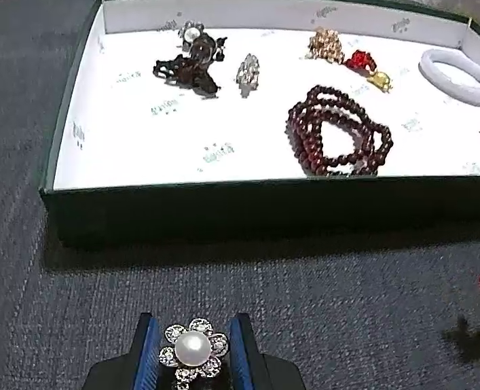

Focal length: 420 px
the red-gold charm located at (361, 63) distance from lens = 274 mm
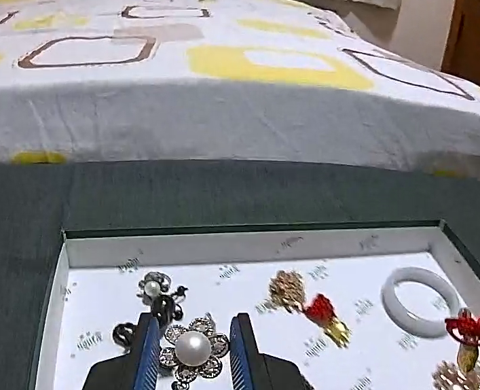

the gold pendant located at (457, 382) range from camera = 237 mm
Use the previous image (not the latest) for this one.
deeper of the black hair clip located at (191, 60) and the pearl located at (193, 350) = The black hair clip
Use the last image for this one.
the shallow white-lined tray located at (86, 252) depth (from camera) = 293 mm
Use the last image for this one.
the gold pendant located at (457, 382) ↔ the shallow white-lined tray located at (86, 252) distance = 282 mm
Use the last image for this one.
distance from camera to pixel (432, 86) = 633 mm
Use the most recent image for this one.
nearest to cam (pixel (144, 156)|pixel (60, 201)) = Pixel (60, 201)
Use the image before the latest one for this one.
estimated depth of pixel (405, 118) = 244 mm
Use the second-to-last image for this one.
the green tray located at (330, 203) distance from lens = 159 mm
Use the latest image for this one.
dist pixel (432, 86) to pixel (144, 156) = 478 mm
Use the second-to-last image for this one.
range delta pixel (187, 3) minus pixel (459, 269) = 118 mm
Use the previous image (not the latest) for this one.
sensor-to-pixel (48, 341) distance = 130 mm
